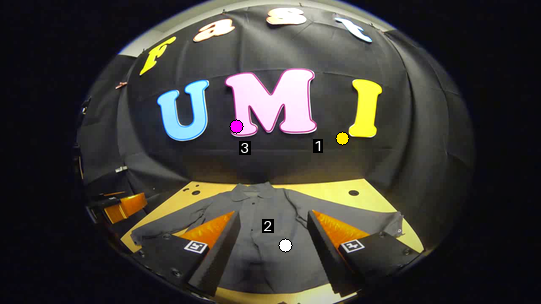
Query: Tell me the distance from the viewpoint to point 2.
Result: about 30.5 cm
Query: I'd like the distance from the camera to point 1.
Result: about 55.3 cm
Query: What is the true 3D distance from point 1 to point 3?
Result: about 47.2 cm
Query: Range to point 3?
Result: about 55.0 cm
